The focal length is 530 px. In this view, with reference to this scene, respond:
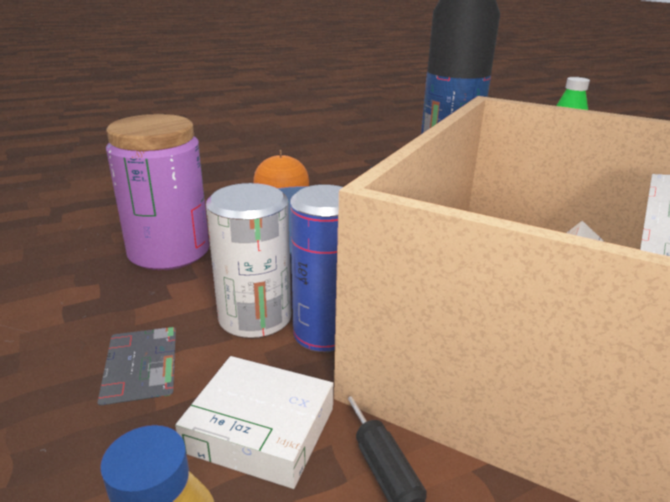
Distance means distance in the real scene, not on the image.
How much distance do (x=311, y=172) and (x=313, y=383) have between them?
497 mm

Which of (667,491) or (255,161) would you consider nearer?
(667,491)

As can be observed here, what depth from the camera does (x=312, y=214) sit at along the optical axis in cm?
38.7

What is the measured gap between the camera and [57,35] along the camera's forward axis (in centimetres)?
212.3

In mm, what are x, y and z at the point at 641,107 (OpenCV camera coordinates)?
(714, -334, 1242)

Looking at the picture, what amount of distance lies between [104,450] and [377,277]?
21.8cm

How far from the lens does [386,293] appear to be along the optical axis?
338 mm

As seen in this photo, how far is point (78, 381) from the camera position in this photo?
417 millimetres

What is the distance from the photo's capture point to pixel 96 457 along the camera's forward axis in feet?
1.16

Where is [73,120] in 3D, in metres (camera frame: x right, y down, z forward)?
(-0.521, -0.261, 1.062)

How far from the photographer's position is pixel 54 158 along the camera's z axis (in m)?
0.86

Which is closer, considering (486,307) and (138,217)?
(486,307)

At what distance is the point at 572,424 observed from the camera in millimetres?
311

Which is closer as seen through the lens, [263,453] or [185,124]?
[263,453]

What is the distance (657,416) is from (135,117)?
513 mm

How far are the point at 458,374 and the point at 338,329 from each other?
86 millimetres

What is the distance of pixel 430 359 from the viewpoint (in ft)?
1.12

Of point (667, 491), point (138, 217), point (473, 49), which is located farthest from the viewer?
point (473, 49)

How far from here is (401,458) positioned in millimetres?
331

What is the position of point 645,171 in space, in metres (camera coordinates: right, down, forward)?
(0.289, -0.074, 0.497)

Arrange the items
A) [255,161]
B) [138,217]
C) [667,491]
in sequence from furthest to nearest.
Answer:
[255,161]
[138,217]
[667,491]

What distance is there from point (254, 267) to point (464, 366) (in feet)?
0.60

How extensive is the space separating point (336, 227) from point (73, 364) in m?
0.24
